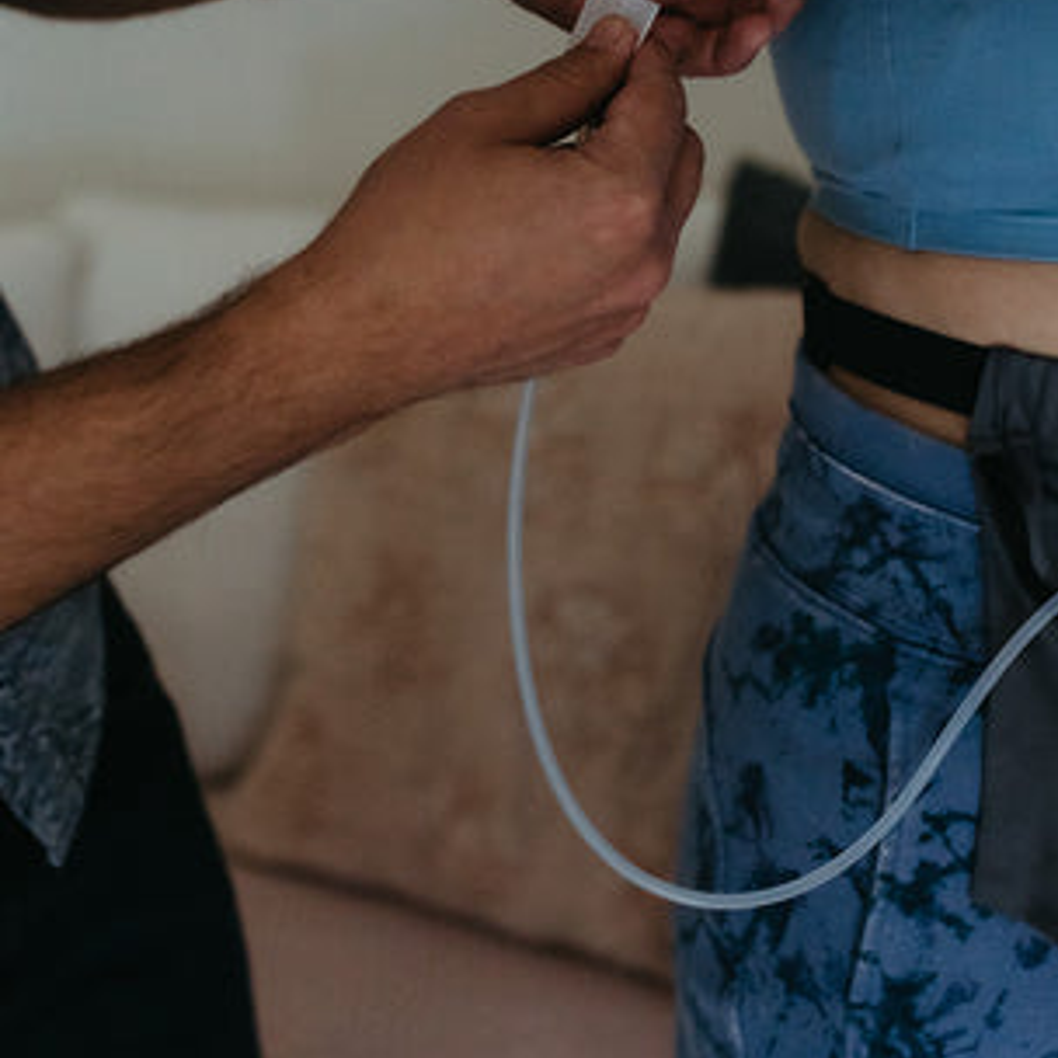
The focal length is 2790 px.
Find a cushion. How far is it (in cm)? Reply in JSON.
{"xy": [440, 631], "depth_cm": 180.4}
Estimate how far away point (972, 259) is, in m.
1.039
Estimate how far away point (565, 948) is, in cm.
176.2
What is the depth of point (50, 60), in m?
2.090
